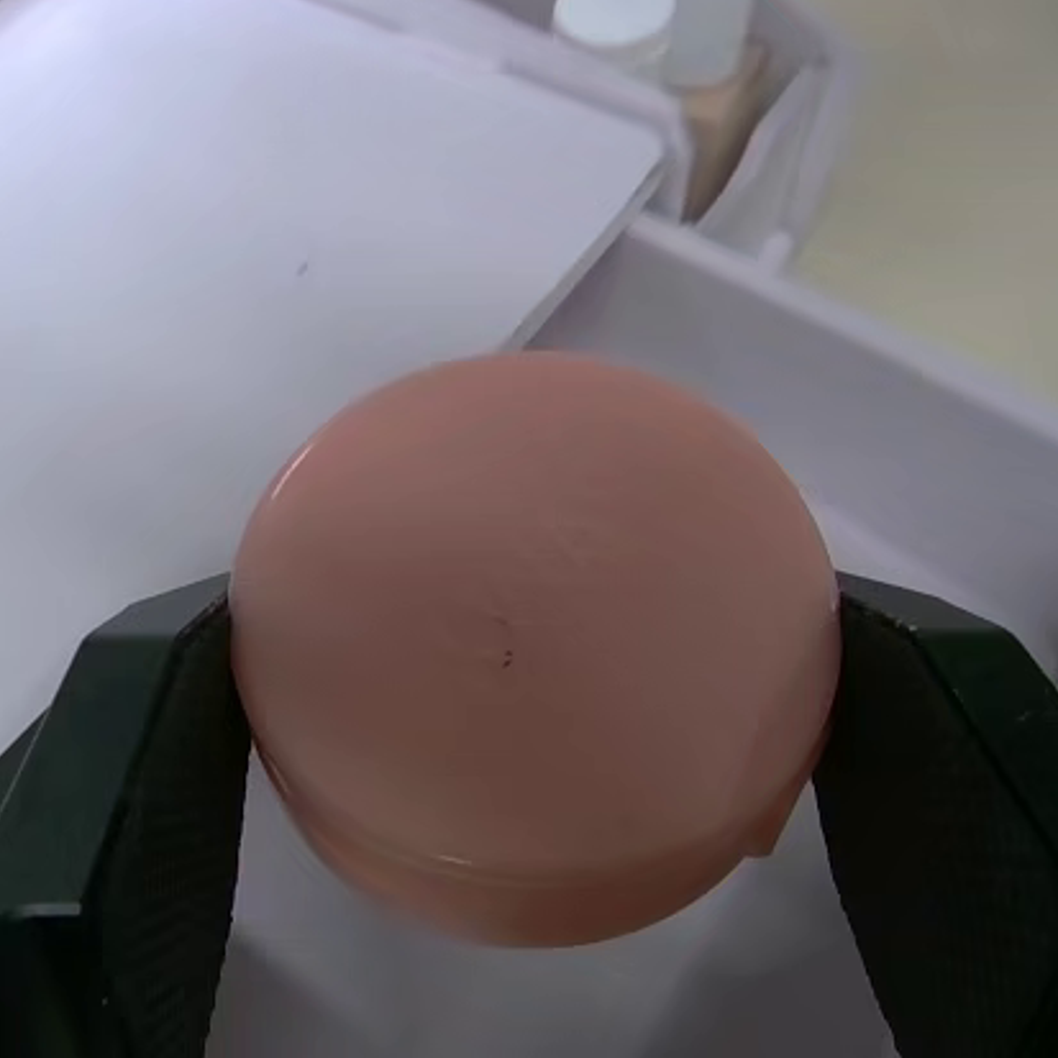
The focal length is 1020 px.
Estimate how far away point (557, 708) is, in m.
0.07
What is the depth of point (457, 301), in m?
0.14
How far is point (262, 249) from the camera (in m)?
0.15
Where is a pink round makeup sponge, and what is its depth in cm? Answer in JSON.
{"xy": [536, 628], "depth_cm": 7.8}
